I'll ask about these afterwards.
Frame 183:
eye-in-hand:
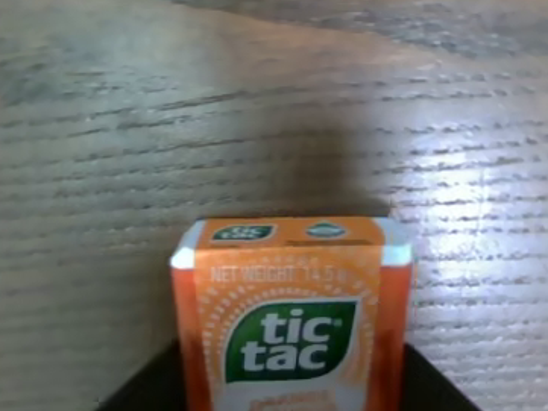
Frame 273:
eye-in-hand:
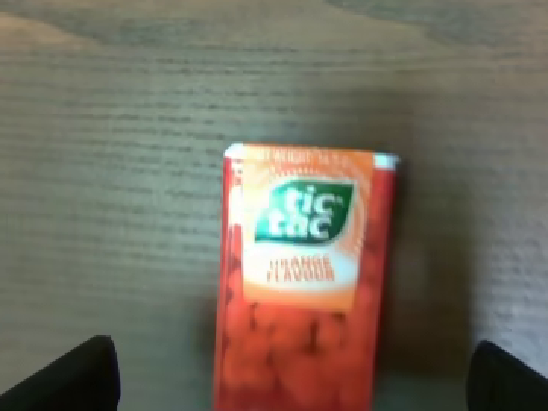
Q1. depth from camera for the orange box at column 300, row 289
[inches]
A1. 4.3

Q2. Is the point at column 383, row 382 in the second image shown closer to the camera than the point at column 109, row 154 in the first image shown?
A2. no

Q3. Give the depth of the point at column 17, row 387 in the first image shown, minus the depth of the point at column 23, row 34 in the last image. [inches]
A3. -1.1

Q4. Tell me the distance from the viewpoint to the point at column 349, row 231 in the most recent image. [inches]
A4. 4.3

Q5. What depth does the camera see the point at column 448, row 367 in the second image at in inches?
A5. 4.8

